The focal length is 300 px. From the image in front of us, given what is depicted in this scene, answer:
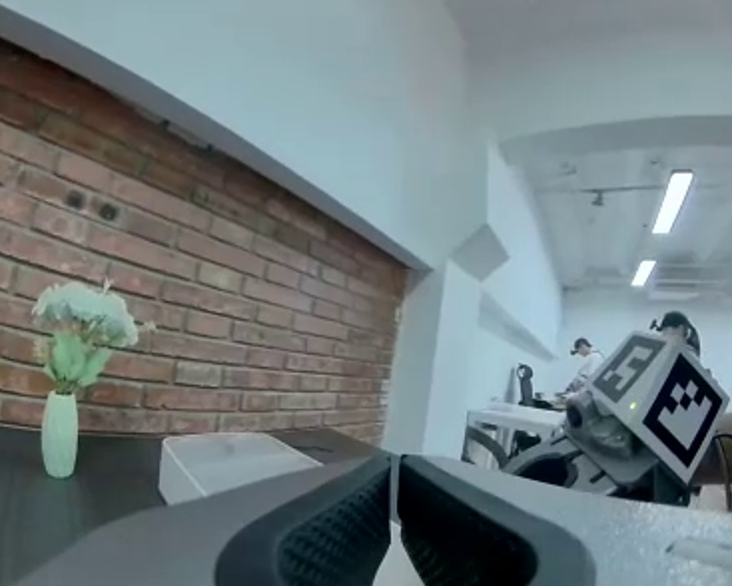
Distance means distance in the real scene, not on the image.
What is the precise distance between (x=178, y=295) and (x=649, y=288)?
18.456 ft

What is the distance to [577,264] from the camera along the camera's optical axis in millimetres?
4148

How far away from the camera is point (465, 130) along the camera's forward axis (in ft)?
4.50

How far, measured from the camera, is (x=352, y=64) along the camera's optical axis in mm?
870

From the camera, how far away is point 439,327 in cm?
119.8

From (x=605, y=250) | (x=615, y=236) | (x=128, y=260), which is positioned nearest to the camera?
(x=128, y=260)

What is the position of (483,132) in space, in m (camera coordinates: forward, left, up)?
(1.301, -0.555, 0.791)

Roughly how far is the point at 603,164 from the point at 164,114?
337.1cm

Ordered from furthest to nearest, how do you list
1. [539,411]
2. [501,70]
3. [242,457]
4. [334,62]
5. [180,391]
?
[539,411] → [501,70] → [334,62] → [180,391] → [242,457]

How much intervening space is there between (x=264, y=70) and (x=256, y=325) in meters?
0.66

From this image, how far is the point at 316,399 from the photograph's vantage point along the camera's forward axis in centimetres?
95.5

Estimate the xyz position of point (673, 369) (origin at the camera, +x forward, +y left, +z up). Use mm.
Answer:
(124, -183, -45)

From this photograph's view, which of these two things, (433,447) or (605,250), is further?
(605,250)

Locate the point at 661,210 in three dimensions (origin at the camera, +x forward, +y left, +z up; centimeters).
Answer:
(223.6, -303.4, 91.4)

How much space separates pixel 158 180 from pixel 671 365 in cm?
86.8

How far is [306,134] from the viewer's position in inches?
29.61

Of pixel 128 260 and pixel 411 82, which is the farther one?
pixel 411 82

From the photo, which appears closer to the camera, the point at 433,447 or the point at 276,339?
the point at 276,339

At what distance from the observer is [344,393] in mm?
1050

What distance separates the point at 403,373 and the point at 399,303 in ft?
1.00

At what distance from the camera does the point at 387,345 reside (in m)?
1.25

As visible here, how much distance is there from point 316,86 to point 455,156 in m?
0.82

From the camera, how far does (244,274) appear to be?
2.562 ft
